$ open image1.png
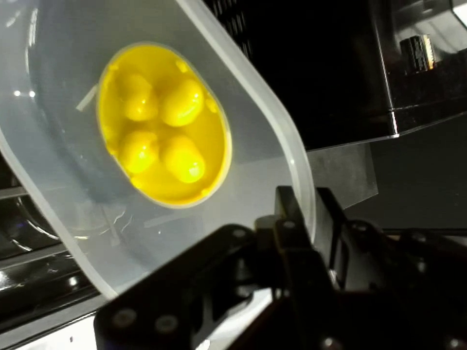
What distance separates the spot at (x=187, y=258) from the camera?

approx. 10.6 cm

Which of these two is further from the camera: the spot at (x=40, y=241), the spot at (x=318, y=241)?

the spot at (x=40, y=241)

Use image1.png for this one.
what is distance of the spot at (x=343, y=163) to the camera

approx. 96.2 cm

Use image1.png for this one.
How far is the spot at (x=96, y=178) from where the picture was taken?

approx. 25.6 cm

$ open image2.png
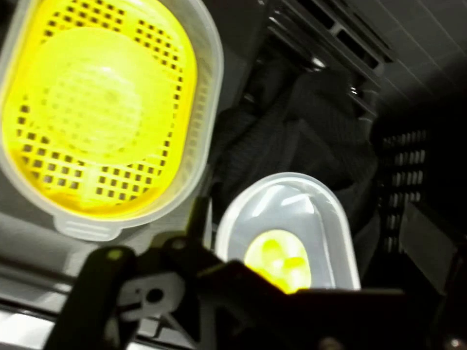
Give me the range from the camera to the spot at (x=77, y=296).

approx. 9.0 cm

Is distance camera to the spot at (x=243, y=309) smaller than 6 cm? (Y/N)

N

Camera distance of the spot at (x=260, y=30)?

approx. 47.9 cm

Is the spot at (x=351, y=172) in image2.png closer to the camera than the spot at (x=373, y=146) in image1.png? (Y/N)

Y

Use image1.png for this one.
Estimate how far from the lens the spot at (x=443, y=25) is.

approx. 60.1 cm

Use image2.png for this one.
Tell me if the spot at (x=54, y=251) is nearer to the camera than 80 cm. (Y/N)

Y

